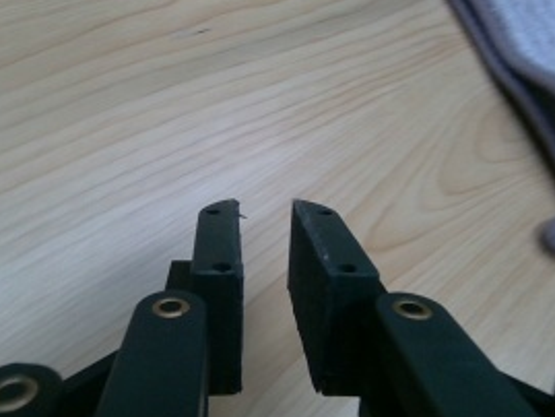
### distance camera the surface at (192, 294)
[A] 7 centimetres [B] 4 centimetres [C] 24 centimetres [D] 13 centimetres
A

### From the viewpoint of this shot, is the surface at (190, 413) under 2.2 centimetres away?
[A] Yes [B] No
B

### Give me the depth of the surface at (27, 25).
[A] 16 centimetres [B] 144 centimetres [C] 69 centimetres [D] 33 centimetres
A

